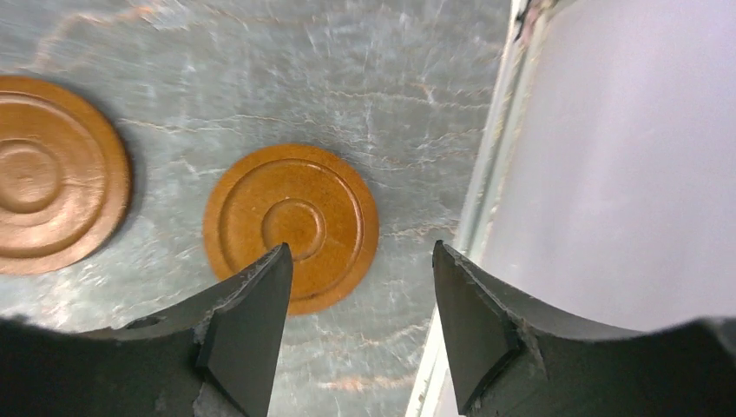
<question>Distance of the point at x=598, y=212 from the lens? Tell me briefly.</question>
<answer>The camera is 7.3 in from the point at x=598, y=212.</answer>
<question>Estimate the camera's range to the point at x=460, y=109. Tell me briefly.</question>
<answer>The depth is 10.4 in.</answer>
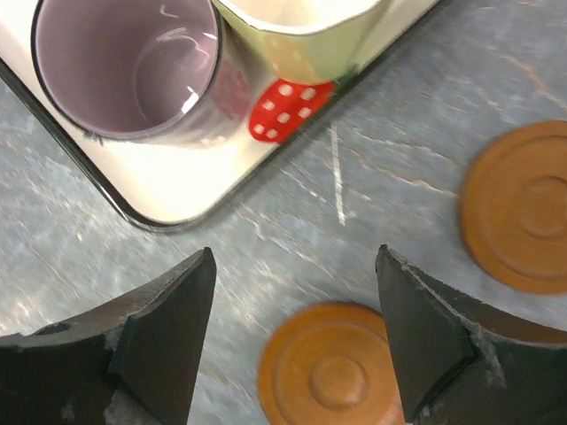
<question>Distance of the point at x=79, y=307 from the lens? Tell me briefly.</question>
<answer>The camera is 11.1 in from the point at x=79, y=307.</answer>
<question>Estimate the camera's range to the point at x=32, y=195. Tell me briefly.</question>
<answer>The depth is 11.0 in.</answer>
